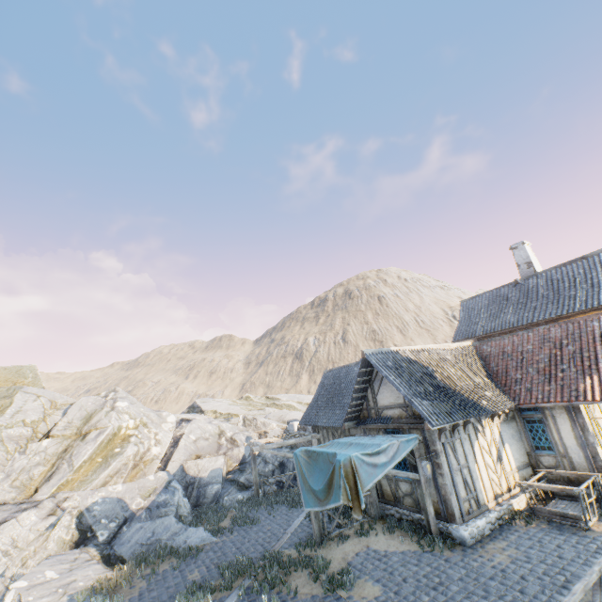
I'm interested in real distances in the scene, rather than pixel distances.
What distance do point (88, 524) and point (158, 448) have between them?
5.50 metres

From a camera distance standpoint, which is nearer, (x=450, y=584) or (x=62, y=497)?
(x=450, y=584)

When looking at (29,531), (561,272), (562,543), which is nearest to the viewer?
(562,543)

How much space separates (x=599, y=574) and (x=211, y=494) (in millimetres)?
17190

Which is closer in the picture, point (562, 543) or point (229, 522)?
point (562, 543)

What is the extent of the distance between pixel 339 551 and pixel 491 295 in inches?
711

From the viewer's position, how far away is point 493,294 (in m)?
20.4

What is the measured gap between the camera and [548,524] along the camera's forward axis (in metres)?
9.56

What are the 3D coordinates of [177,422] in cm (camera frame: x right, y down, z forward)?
(-941, 927, 2291)

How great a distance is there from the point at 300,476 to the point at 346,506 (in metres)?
3.88

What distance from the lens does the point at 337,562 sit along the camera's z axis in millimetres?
9273

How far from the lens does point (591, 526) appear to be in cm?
909

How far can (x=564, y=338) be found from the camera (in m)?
12.6

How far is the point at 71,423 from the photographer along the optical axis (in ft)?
60.3

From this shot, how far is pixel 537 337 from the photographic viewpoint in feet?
44.7

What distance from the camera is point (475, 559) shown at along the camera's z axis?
8383 millimetres

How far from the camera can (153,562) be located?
434 inches

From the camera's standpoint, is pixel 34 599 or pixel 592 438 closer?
pixel 34 599

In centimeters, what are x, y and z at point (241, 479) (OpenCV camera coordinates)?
(-361, 1078, 1820)

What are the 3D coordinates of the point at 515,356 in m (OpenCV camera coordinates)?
(9.94, 2.54, 13.91)

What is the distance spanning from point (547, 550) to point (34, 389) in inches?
1084

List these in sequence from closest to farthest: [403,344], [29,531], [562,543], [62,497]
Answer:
[562,543] → [29,531] → [62,497] → [403,344]

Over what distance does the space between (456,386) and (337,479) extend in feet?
22.0
